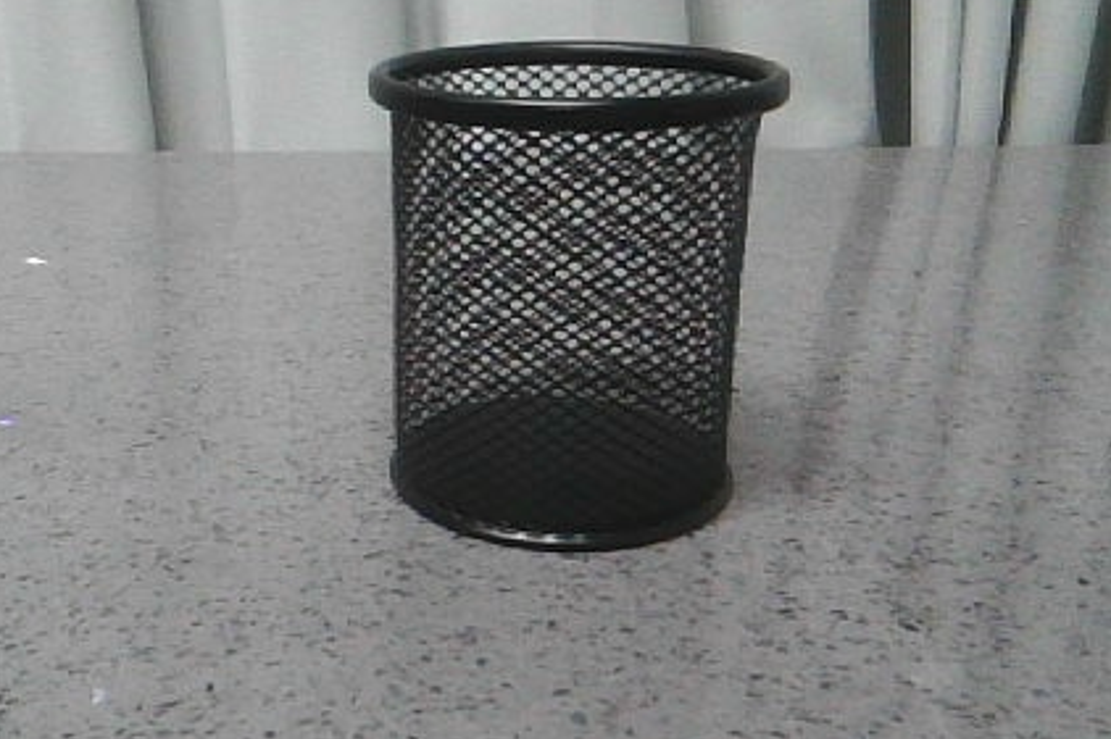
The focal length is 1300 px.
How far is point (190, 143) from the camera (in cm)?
71.6
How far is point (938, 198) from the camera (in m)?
0.694
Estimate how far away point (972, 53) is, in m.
0.667
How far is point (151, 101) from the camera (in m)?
0.702
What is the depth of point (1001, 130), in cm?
69.3
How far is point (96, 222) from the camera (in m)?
0.683
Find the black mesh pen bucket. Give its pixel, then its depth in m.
(572, 316), 0.259 m
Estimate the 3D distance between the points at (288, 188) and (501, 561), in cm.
44.1
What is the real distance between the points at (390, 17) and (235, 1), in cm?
7.9
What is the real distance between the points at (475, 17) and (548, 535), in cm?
44.6
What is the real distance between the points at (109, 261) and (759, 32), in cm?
36.8
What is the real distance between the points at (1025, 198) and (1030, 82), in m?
0.061
